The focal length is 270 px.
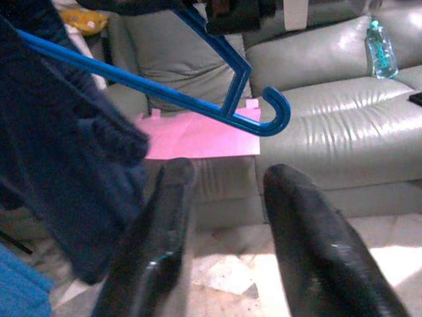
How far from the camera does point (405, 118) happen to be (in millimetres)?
751

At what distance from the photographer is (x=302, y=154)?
77.8cm

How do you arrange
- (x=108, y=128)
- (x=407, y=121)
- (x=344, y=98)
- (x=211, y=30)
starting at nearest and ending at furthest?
(x=211, y=30) < (x=108, y=128) < (x=407, y=121) < (x=344, y=98)

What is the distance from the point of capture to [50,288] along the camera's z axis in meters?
0.875

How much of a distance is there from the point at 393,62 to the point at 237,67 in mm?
1164

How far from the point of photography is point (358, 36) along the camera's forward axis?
1097 millimetres

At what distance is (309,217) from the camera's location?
2.51 inches

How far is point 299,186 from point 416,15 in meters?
1.350

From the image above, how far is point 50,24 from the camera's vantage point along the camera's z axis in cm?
20.6

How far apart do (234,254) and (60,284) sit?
0.726m

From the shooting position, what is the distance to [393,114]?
77.5 centimetres

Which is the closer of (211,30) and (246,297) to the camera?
(211,30)

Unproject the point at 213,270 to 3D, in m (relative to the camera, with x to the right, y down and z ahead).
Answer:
(0.003, 0.408, 0.964)

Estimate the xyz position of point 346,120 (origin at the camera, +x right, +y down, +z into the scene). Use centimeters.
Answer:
(41.6, -11.8, 81.6)

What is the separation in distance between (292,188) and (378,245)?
40.50 inches

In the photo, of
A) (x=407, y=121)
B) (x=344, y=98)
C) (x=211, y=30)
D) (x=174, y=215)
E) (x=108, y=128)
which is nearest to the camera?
(x=174, y=215)

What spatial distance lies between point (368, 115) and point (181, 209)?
0.897m

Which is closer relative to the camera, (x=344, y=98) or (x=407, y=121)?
(x=407, y=121)

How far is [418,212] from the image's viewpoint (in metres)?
0.926

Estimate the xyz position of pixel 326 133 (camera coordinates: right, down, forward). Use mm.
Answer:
(343, -75, 797)

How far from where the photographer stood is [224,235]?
3.525 ft

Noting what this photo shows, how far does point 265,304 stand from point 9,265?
0.790 meters

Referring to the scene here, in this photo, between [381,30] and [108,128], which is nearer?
[108,128]
